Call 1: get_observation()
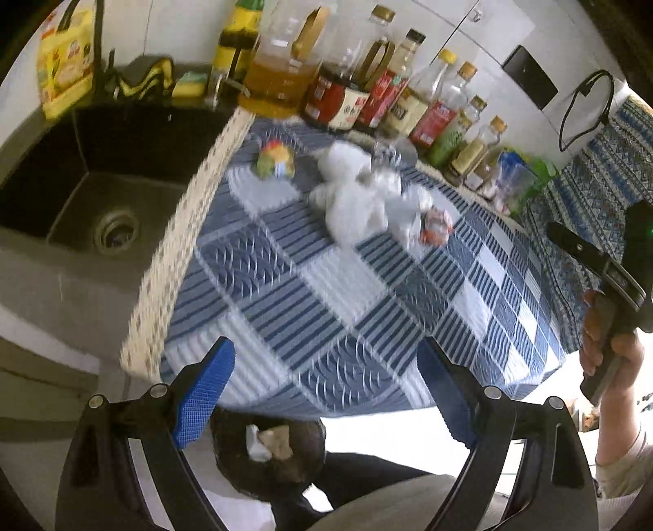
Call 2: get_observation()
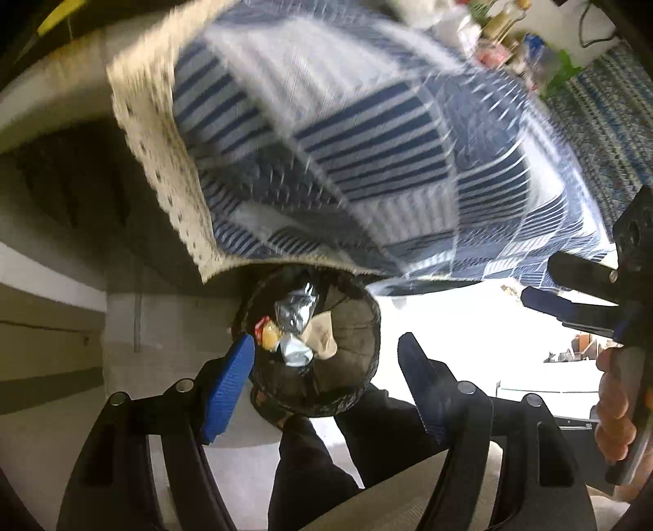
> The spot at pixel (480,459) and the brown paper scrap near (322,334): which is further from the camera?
brown paper scrap near (322,334)
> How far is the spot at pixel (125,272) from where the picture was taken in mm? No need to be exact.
715
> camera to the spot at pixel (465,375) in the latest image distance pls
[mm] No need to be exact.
1118
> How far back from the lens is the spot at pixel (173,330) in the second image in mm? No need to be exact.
747
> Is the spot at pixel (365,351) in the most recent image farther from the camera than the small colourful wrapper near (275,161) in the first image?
yes
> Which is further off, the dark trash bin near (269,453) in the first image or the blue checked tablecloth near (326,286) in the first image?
dark trash bin
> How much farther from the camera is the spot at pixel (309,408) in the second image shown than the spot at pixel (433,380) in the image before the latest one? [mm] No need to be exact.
269
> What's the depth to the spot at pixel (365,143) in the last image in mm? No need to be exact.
113
